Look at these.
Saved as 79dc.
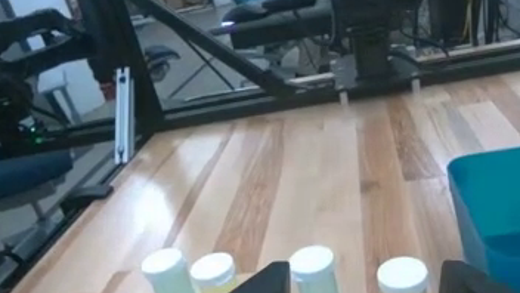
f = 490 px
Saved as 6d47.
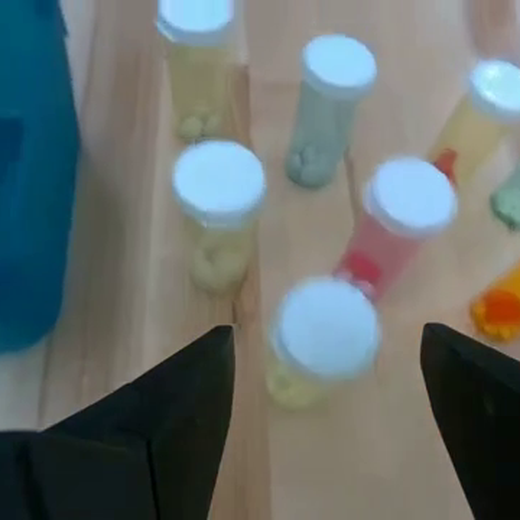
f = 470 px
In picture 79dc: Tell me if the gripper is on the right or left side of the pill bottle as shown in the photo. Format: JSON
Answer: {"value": "left"}
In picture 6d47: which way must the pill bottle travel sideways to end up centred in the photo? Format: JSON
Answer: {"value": "left"}
